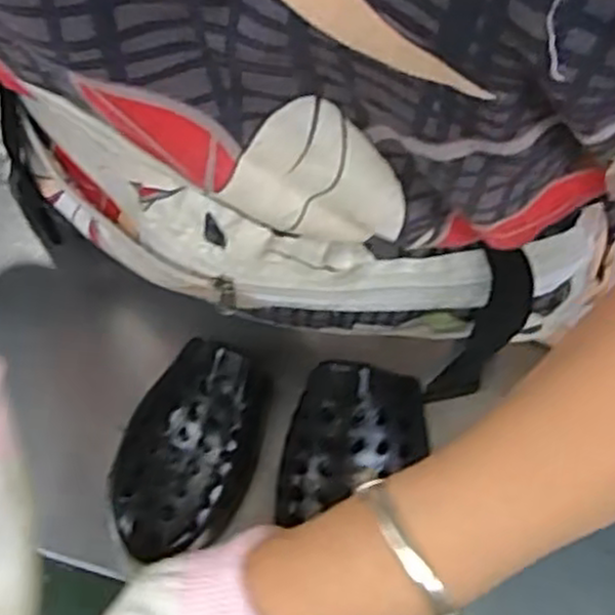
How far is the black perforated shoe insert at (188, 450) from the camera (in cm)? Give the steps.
Edges: (224, 342), (139, 563)
True size ≈ 13.4 cm
Size in the image = √((224 - 139)² + (563 - 342)²) = 237 px
Focal length ≈ 760 px
Distance from the camera = focal length × true size / size in the image = 760 × 13.4 / 237 = 43.0 cm
